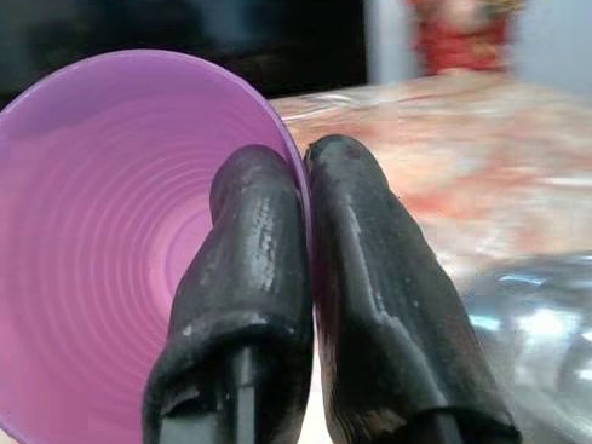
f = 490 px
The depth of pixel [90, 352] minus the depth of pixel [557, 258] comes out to -6.6 inches.
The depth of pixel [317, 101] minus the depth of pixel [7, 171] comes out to 30.3 inches.
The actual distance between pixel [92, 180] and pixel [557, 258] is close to 10.2 inches.
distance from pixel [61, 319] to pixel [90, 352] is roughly 0.4 inches
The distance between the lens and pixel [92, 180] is 5.0 inches.
